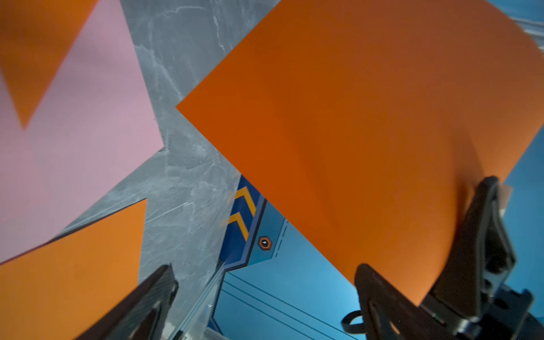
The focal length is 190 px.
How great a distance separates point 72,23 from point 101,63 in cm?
2.1

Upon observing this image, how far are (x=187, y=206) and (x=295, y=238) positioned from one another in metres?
0.368

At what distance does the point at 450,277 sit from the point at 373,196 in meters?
0.071

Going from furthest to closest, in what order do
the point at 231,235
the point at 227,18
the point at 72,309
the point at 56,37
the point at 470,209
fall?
the point at 231,235 → the point at 227,18 → the point at 72,309 → the point at 470,209 → the point at 56,37

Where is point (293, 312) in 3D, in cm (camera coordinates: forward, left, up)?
(60.0, -8.7, -43.0)

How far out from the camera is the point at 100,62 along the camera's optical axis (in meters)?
0.120

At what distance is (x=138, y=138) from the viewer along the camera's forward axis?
164 millimetres

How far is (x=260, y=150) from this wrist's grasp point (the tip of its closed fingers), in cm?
6.7

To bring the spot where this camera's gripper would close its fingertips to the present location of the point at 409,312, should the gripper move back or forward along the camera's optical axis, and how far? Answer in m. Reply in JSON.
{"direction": "back", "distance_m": 0.029}

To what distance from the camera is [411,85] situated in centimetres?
13.5

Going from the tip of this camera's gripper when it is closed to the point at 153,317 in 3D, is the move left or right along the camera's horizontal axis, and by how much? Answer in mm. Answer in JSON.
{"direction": "left", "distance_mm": 47}

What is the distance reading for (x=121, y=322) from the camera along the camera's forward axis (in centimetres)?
6.1

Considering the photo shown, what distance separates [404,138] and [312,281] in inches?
21.81

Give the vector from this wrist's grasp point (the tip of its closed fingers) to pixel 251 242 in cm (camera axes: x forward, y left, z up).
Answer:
(49.9, 4.7, -16.9)

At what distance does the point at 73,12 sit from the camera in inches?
3.96

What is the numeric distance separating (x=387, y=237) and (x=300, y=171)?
0.224ft

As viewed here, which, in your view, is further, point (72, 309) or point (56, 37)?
point (72, 309)

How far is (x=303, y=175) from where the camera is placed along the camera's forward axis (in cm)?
12.3

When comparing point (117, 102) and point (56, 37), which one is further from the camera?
point (117, 102)

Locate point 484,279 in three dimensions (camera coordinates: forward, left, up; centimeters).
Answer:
(12.7, -14.6, -7.0)

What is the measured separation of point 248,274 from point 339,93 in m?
0.623

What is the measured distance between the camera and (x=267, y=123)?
4.97 inches

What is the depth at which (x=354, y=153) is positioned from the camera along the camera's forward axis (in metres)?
0.127

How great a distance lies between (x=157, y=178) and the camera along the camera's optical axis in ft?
0.660

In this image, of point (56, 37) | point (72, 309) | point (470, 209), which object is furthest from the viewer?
point (72, 309)

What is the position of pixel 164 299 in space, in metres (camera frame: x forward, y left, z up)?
(0.085, 0.045, -0.055)

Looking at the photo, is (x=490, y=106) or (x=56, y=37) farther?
(x=490, y=106)
